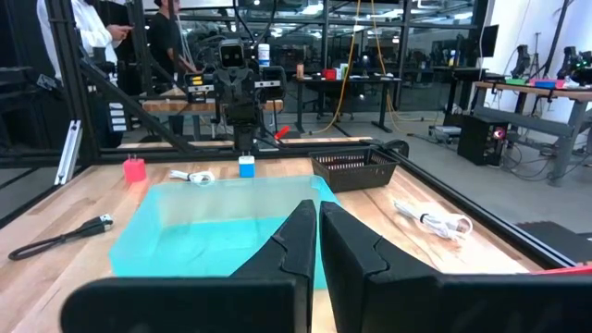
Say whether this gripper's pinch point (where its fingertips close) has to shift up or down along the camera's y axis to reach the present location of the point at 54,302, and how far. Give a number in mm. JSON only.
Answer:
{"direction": "down", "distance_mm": 126}

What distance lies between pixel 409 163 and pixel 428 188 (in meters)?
0.111

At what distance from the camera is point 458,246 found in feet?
1.364

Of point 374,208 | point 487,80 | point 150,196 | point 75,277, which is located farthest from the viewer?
point 487,80

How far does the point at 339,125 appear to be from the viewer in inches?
172.56

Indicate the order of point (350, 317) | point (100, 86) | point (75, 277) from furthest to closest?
point (100, 86)
point (75, 277)
point (350, 317)

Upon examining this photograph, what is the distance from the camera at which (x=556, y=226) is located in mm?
2019

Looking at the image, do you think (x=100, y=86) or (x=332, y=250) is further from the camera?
(x=100, y=86)

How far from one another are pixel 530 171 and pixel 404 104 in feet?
7.088

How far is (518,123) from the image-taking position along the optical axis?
2963 mm

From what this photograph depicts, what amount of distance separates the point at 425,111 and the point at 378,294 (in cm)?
520.2

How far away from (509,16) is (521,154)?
2.126 m

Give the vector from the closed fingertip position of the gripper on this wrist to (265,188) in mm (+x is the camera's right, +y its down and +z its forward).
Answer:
(-55, 19, 366)

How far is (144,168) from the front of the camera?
632 millimetres

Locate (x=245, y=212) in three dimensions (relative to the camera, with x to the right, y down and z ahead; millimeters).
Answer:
(-77, 77, 481)

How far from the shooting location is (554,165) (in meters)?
2.709

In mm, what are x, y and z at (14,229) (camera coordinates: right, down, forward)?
(-411, 97, 440)

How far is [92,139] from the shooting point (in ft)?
2.226

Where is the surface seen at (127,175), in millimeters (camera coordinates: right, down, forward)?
(-340, 23, 612)

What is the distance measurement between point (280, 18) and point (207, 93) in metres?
2.951

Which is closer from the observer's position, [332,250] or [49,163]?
[332,250]

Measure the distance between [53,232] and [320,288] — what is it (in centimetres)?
39.3

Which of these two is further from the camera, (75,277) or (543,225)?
(543,225)

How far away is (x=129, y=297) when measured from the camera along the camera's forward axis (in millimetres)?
34

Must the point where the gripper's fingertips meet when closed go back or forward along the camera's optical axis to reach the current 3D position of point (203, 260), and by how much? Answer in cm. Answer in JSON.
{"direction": "forward", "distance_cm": 27.5}

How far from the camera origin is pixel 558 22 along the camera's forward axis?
3.298 m

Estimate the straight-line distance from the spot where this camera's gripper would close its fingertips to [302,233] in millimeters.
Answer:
32
